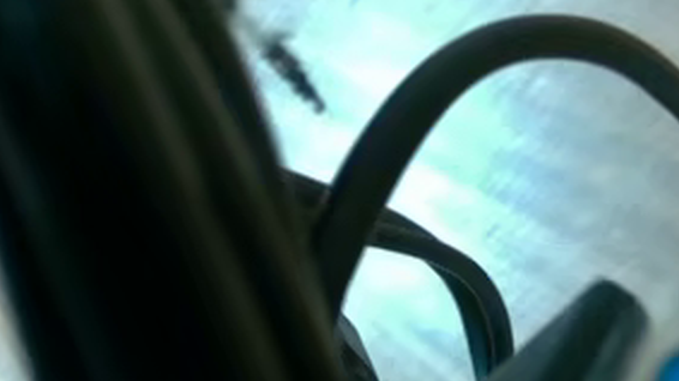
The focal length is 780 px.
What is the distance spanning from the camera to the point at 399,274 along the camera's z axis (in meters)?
0.20

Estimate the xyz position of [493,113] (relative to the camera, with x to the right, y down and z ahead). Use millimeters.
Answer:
(40, -20, 206)

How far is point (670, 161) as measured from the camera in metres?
0.18

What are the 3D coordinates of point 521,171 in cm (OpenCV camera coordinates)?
(4.6, -0.5, 19.6)

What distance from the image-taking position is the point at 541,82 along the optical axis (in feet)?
0.67

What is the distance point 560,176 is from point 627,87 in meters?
0.03

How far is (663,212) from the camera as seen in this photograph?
7.04 inches

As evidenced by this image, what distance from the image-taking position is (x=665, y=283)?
0.567 ft

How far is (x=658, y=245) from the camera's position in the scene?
176 mm

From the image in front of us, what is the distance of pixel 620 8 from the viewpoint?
0.666ft

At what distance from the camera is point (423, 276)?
0.642 ft

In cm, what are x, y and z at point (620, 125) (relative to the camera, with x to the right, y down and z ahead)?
(6.9, -1.6, 19.1)

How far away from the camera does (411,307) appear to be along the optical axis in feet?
0.64
